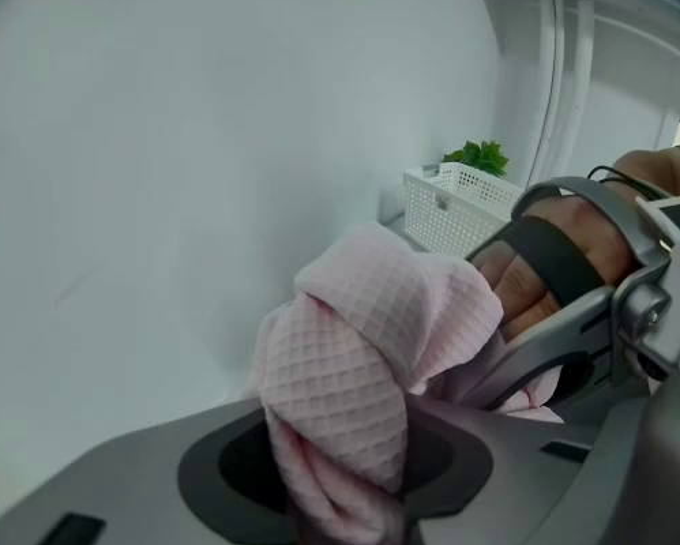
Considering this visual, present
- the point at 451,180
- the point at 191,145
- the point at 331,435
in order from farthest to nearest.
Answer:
the point at 451,180
the point at 191,145
the point at 331,435

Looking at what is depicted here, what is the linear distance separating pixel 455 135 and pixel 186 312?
131.1 centimetres

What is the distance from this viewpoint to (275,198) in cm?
47.0

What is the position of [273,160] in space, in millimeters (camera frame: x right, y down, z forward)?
(-145, -252, 419)

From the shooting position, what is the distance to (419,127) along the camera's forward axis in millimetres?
673

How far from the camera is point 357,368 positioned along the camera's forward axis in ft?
0.242

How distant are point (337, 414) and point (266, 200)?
1.579 ft

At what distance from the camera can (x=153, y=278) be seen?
0.345 meters

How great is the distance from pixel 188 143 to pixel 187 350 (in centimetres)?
50.0

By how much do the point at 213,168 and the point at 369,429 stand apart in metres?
0.465

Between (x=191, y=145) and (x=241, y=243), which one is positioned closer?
(x=191, y=145)

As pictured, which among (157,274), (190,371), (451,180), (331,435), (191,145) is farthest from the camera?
(451,180)

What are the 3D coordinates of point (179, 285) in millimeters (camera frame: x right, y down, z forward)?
(-362, 23, 392)

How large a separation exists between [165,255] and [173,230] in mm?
56

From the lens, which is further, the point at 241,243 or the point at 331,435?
the point at 241,243

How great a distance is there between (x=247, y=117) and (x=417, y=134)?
62.3cm

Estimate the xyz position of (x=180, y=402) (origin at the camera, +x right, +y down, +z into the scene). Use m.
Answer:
(-0.523, 0.419, 0.490)

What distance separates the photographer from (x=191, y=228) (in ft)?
1.204

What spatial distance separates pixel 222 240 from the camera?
42.5 cm

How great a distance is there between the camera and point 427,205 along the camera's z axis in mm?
572

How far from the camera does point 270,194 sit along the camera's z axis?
45.5 centimetres

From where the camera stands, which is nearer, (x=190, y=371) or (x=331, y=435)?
(x=331, y=435)

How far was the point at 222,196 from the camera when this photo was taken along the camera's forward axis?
0.384m
